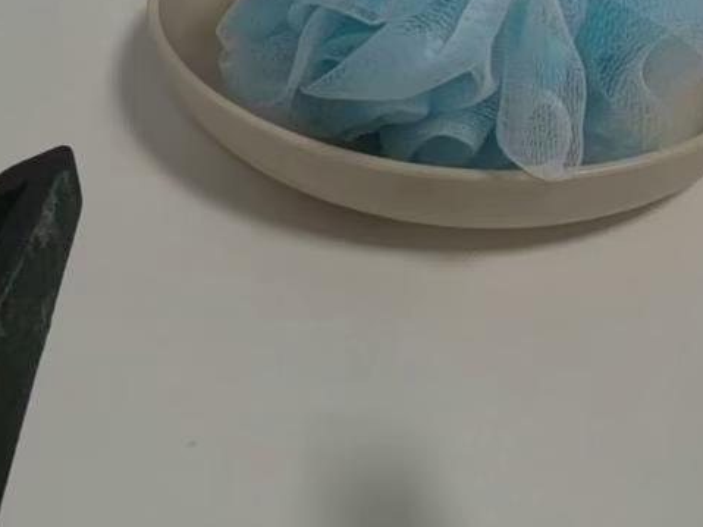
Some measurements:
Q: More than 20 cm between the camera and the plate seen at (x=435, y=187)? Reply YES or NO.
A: YES
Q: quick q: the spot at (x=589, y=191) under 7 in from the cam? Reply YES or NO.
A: NO
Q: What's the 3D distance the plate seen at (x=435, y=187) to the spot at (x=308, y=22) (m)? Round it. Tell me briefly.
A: As the crow flies, the plate seen at (x=435, y=187) to the spot at (x=308, y=22) is 0.06 m.
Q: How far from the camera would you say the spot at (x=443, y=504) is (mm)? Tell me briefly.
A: In camera coordinates, the spot at (x=443, y=504) has a depth of 217 mm.
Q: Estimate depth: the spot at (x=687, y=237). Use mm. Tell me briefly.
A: The estimated depth of the spot at (x=687, y=237) from the camera is 271 mm.
